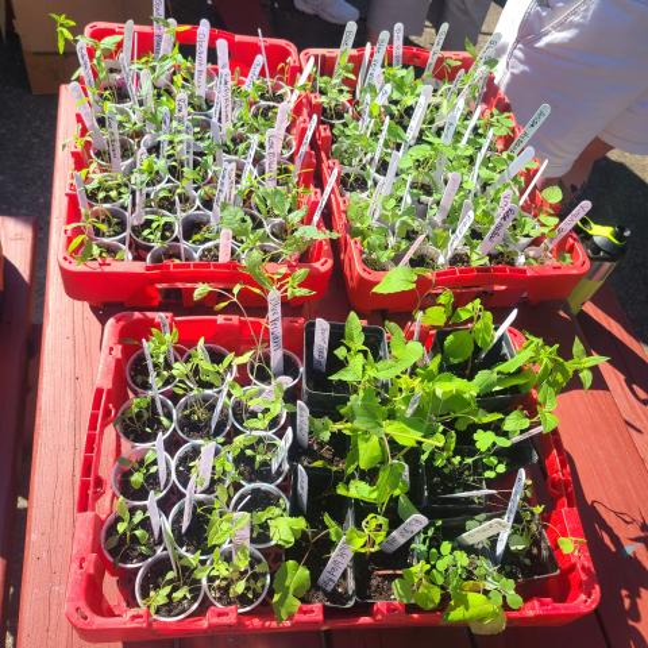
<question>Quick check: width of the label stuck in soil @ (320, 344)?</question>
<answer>1.7 cm</answer>
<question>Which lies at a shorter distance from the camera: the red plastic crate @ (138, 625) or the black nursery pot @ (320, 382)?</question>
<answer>the red plastic crate</answer>
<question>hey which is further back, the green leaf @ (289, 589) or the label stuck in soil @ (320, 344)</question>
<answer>the label stuck in soil</answer>
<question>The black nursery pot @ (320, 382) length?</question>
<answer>12.4 cm</answer>
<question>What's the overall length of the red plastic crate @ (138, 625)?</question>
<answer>60.7 cm</answer>
